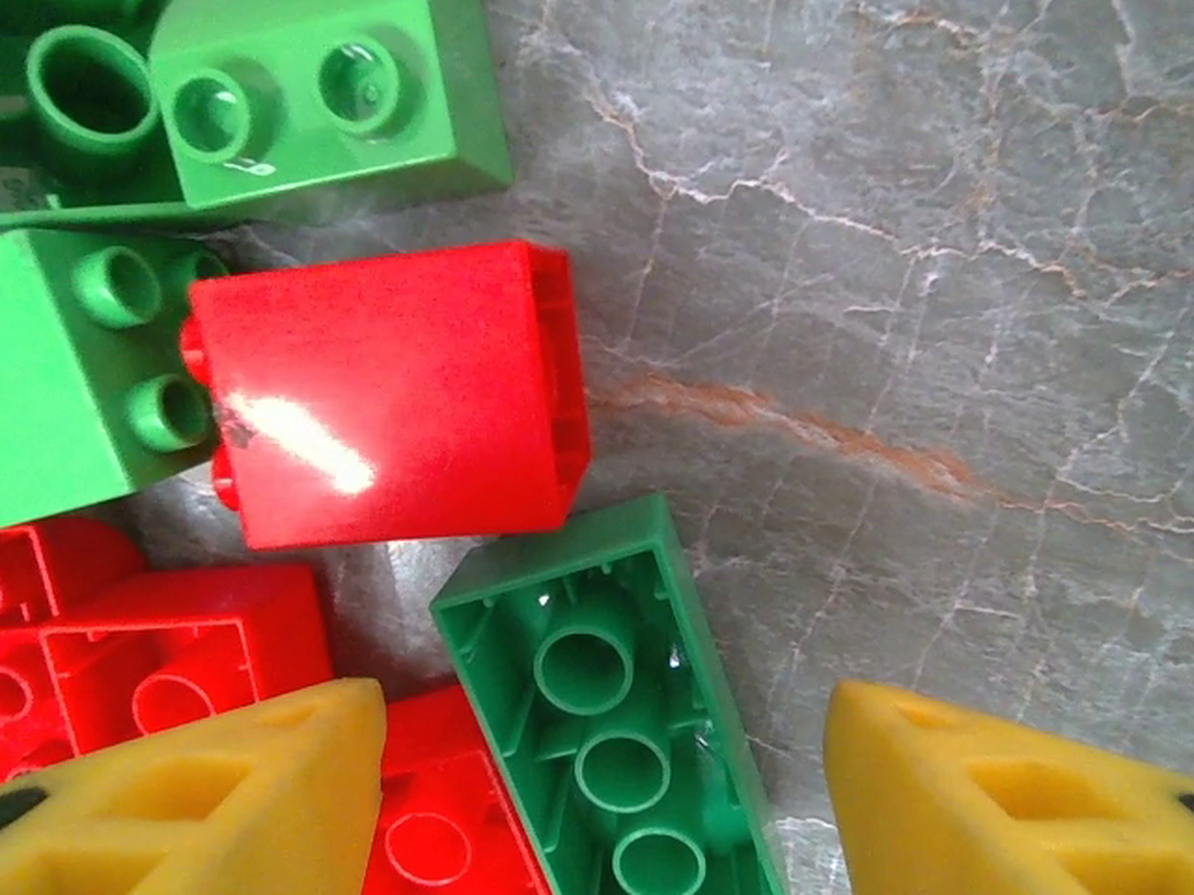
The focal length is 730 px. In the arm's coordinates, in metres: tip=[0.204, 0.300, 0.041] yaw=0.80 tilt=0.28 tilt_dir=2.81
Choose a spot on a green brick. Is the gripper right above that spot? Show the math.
Green brick: pixel (625, 718)
Going straight down, the gripper lands at: (610, 701)
Gap right in the picture ≈ 0.002 m
Gap up in the picture ≈ -0.002 m
Picture right, in the arm's axes = (cos(yaw), sin(yaw)) = (cos(0.80), sin(0.80)) = (0.697, 0.717)
Picture up, in the arm's axes = (-sin(yaw), cos(yaw)) = (-0.717, 0.697)
Move = gap right × picture right + gap up × picture up = 0.002 × (0.697, 0.717) + (-0.002) × (-0.717, 0.697) = (0.003, 0.000) m
Goal = tip + move = (0.204, 0.300) + (0.003, 0.000) = (0.207, 0.300) m
Distance to move = √(0.003² + 0.000²) = 0.003 m
Lined up (within 0.02 m)? 0.003 < 0.02, so yes
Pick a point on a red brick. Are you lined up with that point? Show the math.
Red brick: pixel (392, 392)
Going straight down, the gripper lands at: (610, 701)
Gap right in the picture ≈ -0.022 m
Gap up in the picture ≈ 0.043 m
Picture right, in the arm's axes = (cos(yaw), sin(yaw)) = (cos(0.80), sin(0.80)) = (0.697, 0.717)
Picture up, in the arm's axes = (-sin(yaw), cos(yaw)) = (-0.717, 0.697)
Move = gap right × picture right + gap up × picture up = -0.022 × (0.697, 0.717) + 0.043 × (-0.717, 0.697) = (-0.046, 0.014) m
Goal = tip + move = (0.204, 0.300) + (-0.046, 0.014) = (0.158, 0.314) m
Distance to move = √((-0.046)² + 0.014²) = 0.048 m
Lined up (within 0.02 m)? 0.048 ≥ 0.02, so no
